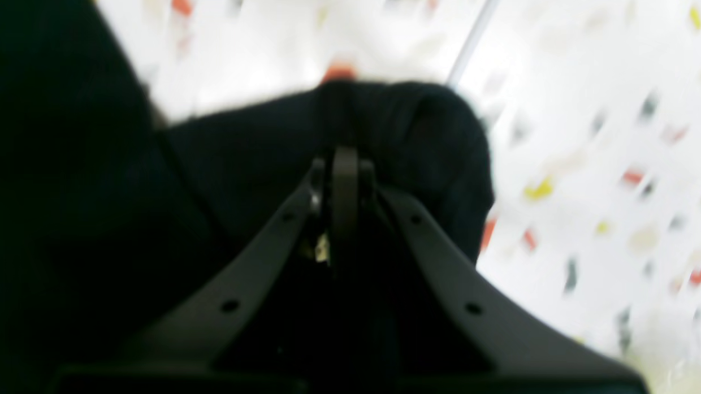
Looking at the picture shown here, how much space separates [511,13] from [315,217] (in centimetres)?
10.3

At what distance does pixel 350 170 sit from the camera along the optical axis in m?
0.095

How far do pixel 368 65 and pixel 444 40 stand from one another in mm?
29

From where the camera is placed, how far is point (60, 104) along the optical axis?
0.107 m

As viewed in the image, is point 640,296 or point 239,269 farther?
point 640,296

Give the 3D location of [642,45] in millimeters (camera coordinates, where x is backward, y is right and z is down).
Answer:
(-114, 109, -57)

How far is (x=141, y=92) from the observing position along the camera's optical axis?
0.356 feet

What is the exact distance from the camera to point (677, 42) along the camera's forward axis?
0.374 feet

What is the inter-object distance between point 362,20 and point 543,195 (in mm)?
96

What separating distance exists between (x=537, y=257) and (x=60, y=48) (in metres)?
0.190

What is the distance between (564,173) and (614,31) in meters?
0.055

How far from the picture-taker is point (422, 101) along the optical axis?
105mm

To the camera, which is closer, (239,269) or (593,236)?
(239,269)

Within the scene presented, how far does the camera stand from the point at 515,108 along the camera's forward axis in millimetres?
117

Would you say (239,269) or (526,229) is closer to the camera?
(239,269)

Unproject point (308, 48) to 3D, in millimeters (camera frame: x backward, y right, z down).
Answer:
(-113, -15, -54)

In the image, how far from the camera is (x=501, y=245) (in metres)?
0.123

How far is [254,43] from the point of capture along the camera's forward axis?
0.368 ft

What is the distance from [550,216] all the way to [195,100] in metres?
0.143

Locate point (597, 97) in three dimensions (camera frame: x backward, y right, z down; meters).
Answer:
(-0.117, 0.094, -0.038)

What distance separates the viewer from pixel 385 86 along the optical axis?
0.357ft
